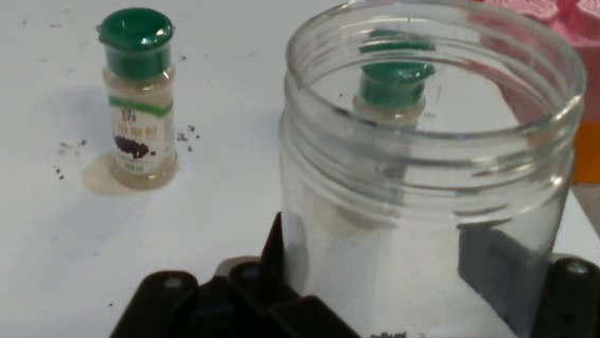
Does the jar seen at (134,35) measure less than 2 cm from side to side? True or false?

false

